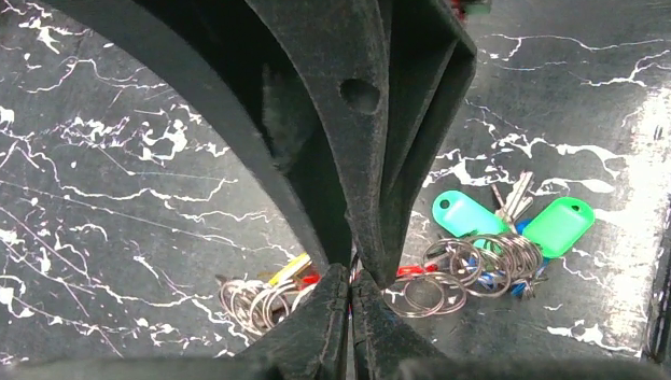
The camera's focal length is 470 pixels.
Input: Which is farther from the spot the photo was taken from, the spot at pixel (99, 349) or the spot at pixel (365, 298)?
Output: spot at pixel (99, 349)
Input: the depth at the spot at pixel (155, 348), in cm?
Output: 32.3
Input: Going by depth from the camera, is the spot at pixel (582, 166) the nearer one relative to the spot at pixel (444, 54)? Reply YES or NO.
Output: NO.
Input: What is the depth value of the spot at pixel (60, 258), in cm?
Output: 37.1
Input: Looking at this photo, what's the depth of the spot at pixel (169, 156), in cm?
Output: 35.1
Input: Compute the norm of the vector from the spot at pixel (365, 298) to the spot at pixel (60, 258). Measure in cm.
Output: 34.5
